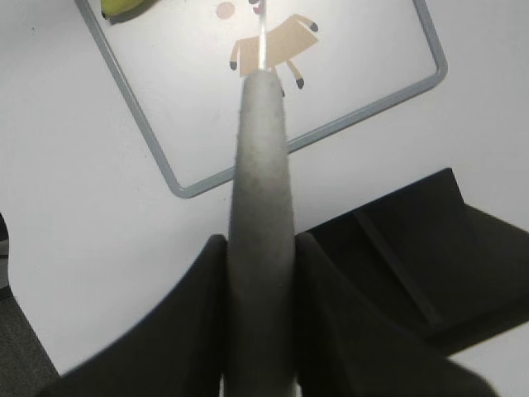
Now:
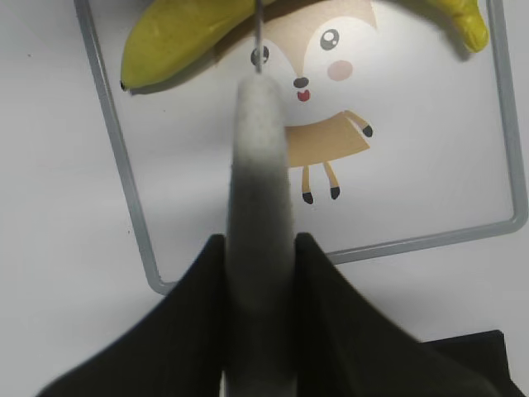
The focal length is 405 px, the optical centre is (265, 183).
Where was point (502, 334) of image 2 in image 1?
[450, 169]
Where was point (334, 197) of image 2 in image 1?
[300, 87]
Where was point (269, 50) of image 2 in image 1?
out of view
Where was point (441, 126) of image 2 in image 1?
[368, 12]
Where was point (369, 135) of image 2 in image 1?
[316, 30]
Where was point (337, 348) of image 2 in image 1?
on the gripper
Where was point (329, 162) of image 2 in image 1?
[290, 59]
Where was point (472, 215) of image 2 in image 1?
[406, 77]
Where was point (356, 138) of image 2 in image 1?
[307, 35]
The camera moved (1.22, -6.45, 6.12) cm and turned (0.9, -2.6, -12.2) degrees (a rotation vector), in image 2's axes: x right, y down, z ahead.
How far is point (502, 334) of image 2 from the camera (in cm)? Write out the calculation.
In image 1: (450, 169)
Lens distortion: small
Without the rotation = (450, 169) rotated by (-0.9, 2.6, 12.2) degrees = (471, 217)
Disparity in y = 217 - 334 = -117 px
Pixels from centre = 217 - 183 = 34 px
Depth = (focal length * move down - pixels from centre * move ahead) / disparity = (405 * (-6.45) - 34 * 6.12) / (-117) = (-2612.25 - 208.08) / (-117) = -2820.33 / (-117) = 24.1 cm
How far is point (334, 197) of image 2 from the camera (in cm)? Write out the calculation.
In image 1: (300, 87)
Lens distortion: small
Without the rotation = (300, 87) rotated by (-0.9, 2.6, 12.2) degrees = (337, 105)
Disparity in y = 105 - 197 = -92 px
Pixels from centre = 105 - 183 = -78 px
Depth = (focal length * move down - pixels from centre * move ahead) / disparity = (405 * (-6.45) - (-78) * 6.12) / (-92) = (-2612.25 - (-477.36)) / (-92) = -2134.89 / (-92) = 23.2 cm
